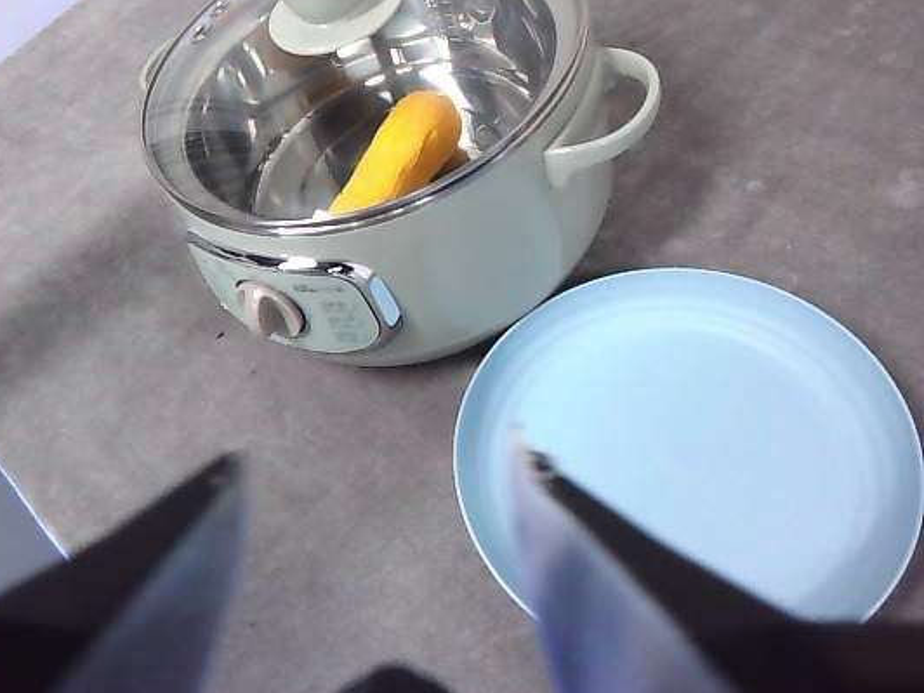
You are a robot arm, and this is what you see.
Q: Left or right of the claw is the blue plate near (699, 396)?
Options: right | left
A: right
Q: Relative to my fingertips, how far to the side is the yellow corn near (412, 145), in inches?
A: right 0.7 in
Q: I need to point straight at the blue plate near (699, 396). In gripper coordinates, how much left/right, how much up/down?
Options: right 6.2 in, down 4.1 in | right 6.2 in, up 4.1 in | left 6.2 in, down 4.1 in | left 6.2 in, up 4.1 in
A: right 6.2 in, down 4.1 in
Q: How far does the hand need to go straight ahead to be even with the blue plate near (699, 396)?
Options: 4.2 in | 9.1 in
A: 9.1 in
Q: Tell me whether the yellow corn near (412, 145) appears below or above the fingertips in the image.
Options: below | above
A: above
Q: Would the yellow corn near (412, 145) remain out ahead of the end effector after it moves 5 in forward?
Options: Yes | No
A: Yes
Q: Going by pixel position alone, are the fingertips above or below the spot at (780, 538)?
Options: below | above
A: above
